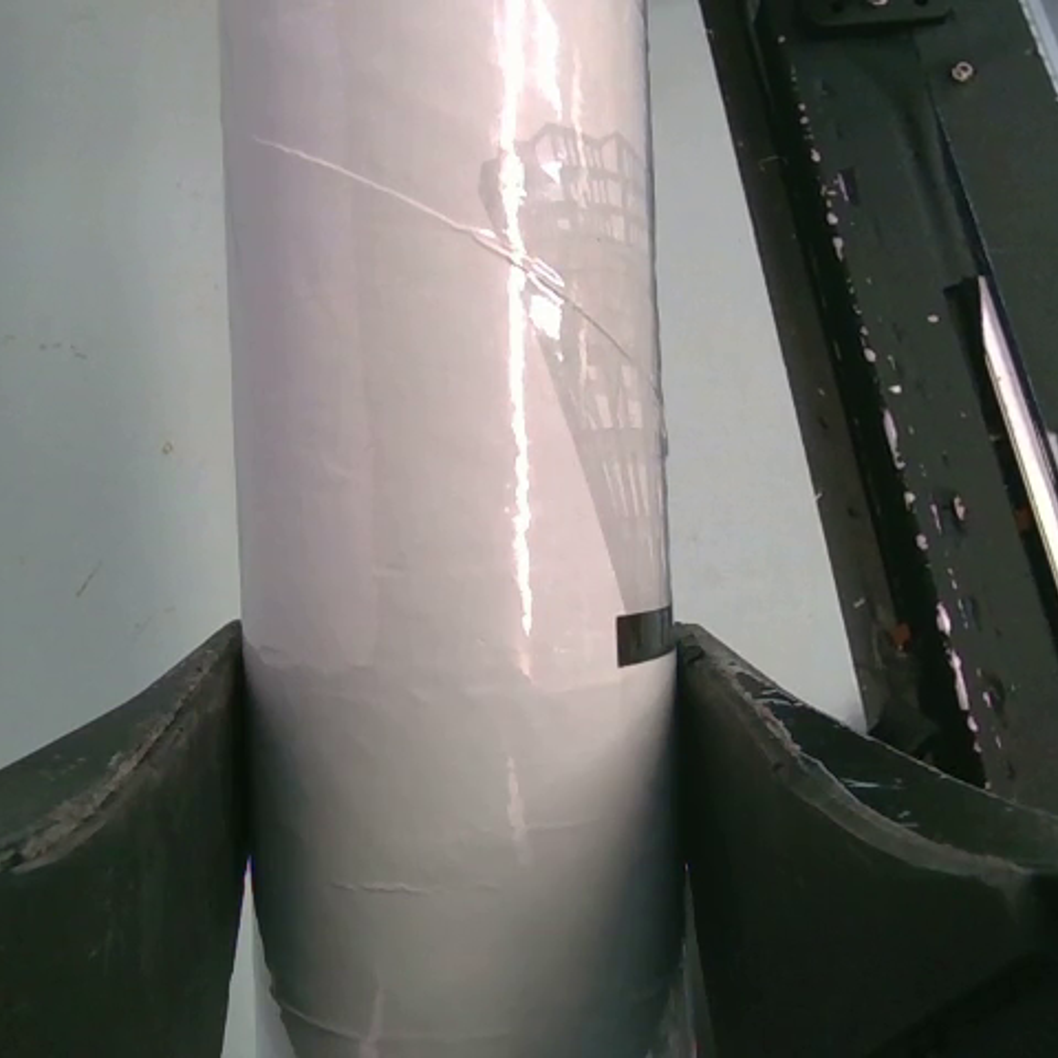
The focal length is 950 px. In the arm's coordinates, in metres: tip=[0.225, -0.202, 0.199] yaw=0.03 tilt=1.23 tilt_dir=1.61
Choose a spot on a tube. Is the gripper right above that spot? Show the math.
Tube: pixel (459, 660)
Spot straight below the gripper: (471, 645)
Gap right in the picture ≈ 0.000 m
Gap up in the picture ≈ -0.011 m
Picture right, in the arm's axes = (cos(yaw), sin(yaw)) = (cos(0.03), sin(0.03)) = (1.000, 0.030)
Picture up, in the arm's axes = (-sin(yaw), cos(yaw)) = (-0.030, 1.000)
Move = gap right × picture right + gap up × picture up = 0.000 × (1.000, 0.030) + (-0.011) × (-0.030, 1.000) = (0.000, -0.011) m
Target = tip + move = (0.225, -0.202) + (0.000, -0.011) = (0.225, -0.213) m
Length of the move = √(0.000² + (-0.011)²) = 0.011 m
Lined up (within 0.02 m)? 0.011 < 0.02, so yes
